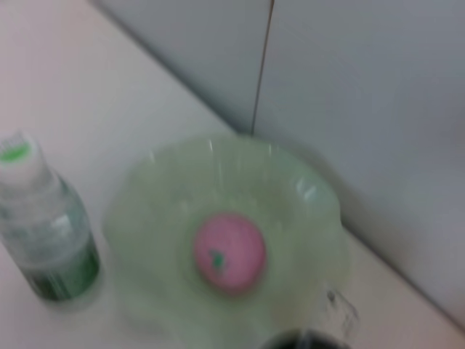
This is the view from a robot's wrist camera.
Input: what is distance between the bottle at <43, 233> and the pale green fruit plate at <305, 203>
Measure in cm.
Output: Roughly 23.7 cm in a straight line.
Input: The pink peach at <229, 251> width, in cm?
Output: Looks like 6.7 cm.
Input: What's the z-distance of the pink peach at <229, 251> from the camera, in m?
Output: About 0.380 m from the camera.
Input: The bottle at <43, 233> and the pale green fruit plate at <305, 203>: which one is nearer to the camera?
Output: Looks like the bottle.
